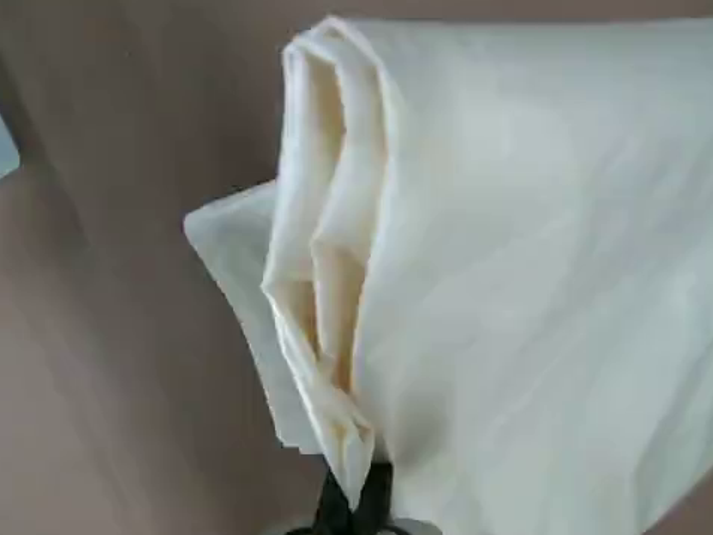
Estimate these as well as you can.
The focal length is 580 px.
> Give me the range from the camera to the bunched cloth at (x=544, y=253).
Approximately 7.4 in
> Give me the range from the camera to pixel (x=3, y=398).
Approximately 27.5 in
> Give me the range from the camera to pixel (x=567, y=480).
Approximately 9.3 in
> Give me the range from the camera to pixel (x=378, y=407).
Approximately 6.0 in
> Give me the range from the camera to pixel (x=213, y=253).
Approximately 19.7 in
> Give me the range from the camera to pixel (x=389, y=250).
Approximately 5.8 in
